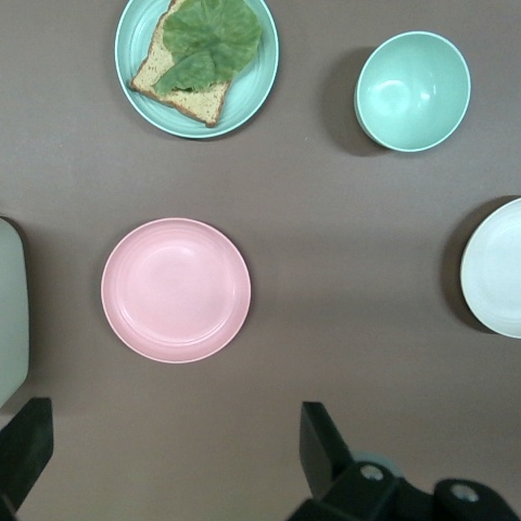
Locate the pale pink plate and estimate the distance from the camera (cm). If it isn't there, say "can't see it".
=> (176, 291), 57.6 centimetres
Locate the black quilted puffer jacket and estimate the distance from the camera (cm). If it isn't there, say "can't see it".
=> can't see it
